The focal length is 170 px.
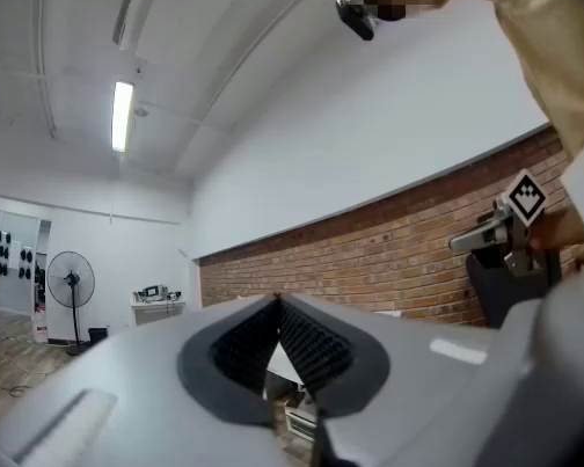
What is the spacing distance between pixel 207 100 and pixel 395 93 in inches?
84.42

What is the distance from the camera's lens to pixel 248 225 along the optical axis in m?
1.73

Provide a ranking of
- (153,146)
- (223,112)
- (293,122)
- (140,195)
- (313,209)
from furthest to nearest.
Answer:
1. (140,195)
2. (153,146)
3. (223,112)
4. (293,122)
5. (313,209)

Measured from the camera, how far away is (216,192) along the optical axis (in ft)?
7.51

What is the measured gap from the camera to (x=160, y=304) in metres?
2.06

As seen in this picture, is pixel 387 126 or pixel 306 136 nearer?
pixel 387 126

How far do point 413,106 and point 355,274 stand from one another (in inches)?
43.45

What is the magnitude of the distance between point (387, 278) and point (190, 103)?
2810mm

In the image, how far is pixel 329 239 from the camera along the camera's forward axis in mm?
1304

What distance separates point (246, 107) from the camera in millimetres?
1840

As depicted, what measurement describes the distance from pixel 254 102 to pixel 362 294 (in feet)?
7.76

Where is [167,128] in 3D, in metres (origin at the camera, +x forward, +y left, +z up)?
(1.888, 1.831, 1.542)

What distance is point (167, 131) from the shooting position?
194.6cm

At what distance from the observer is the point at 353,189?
3.395 ft

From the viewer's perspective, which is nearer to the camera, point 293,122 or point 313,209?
point 313,209

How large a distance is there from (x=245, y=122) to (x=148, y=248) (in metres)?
2.54

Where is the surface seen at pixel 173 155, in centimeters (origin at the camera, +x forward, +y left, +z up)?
(248.0, 212.0, 136.4)

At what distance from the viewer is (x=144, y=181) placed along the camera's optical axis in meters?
2.41

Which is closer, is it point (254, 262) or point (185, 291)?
point (254, 262)

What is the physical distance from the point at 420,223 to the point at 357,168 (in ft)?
1.61

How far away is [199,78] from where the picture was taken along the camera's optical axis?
1363mm

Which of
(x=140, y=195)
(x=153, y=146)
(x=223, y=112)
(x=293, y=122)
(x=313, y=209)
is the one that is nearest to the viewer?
(x=313, y=209)

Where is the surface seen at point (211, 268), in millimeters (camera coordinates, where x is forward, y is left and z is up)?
(2586, 1263, -581)
